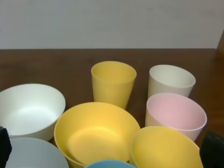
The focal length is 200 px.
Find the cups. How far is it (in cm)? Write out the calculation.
Pixel: (113, 83)
Edge pixels: (91, 77), (132, 88)
Apparent span = sqrt((132 - 91)^2 + (88 - 77)^2) = 42 px
Actual span ≈ 7.0 cm
Depth = focal length * actual span / apparent span = 200 * 7.0 / 42 = 33.3 cm
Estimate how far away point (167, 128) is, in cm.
23.2
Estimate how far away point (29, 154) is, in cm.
25.4
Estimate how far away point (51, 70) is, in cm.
49.6
